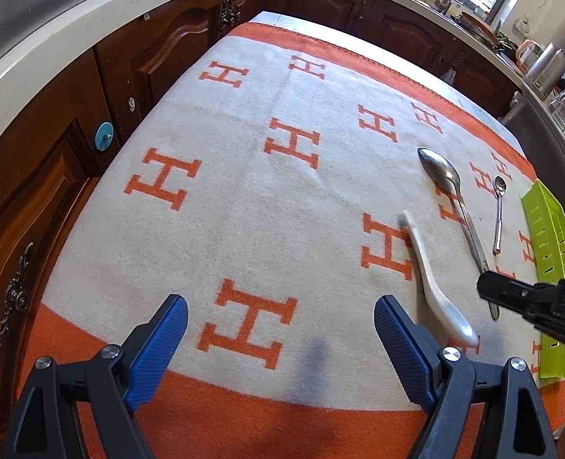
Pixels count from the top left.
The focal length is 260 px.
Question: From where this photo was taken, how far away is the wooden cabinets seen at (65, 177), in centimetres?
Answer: 21.2 centimetres.

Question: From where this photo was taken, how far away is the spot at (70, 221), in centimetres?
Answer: 23.7 centimetres.

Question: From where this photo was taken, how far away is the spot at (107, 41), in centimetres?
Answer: 17.7 centimetres.

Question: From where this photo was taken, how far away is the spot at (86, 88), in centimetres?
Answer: 18.8 centimetres.

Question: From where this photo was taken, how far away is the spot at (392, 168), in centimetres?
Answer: 23.0 centimetres.

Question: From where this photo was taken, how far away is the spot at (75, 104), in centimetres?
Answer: 18.3 centimetres.

